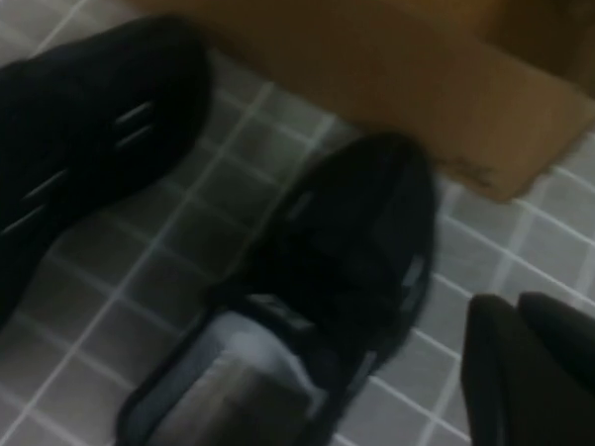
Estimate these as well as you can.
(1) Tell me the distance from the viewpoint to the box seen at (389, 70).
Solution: 34.5 cm
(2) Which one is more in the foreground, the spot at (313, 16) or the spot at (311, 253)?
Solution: the spot at (311, 253)
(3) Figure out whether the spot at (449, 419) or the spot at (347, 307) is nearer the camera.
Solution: the spot at (347, 307)
